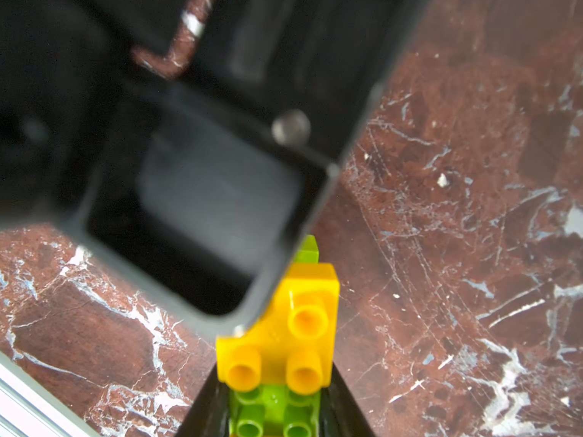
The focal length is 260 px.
The direct distance between the surface at (59, 428) and the surface at (414, 99) works out to 31.6cm.
From the surface at (374, 117) to the surface at (450, 76) it is 3.7cm.
In this photo, of the surface at (450, 76) and the surface at (476, 276), the more distant one is the surface at (476, 276).
By my estimate, the surface at (374, 117) is 12.9cm from the camera.
The direct distance between the surface at (493, 116) and the surface at (476, 276) works out to 8.1cm.
